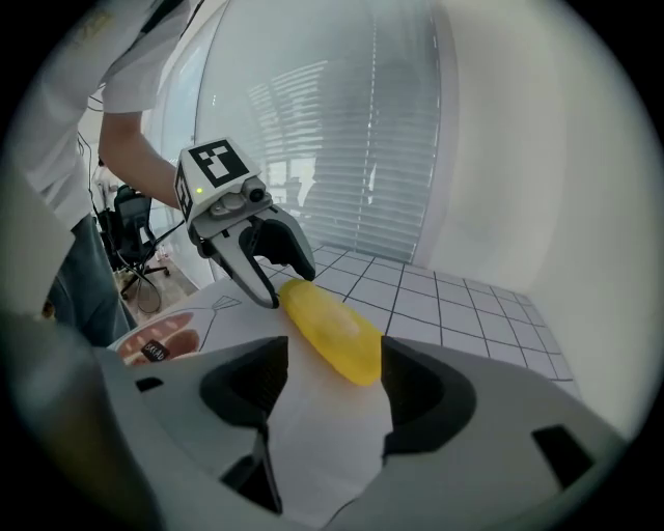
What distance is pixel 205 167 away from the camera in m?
0.114

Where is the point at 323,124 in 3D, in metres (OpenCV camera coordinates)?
(-0.023, -0.347, 0.317)

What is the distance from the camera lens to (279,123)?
360 millimetres

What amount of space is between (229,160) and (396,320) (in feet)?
0.900

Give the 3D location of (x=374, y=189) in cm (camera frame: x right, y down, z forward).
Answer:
(9.5, -16.9, 33.2)

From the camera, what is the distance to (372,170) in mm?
316

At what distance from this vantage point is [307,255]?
0.198 metres

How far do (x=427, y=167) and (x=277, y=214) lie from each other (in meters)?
0.305

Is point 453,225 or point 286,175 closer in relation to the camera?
point 453,225

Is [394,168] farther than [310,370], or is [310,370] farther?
[394,168]

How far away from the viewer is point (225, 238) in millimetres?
146

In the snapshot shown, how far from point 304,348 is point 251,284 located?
0.280ft

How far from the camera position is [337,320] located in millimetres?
135

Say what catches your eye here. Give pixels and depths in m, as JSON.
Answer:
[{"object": "cob", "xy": [332, 330], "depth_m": 0.129}]

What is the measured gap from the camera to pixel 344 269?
0.302 m

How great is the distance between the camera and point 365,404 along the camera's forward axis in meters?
0.101

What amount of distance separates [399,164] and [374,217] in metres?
0.131

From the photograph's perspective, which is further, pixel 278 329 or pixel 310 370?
pixel 278 329
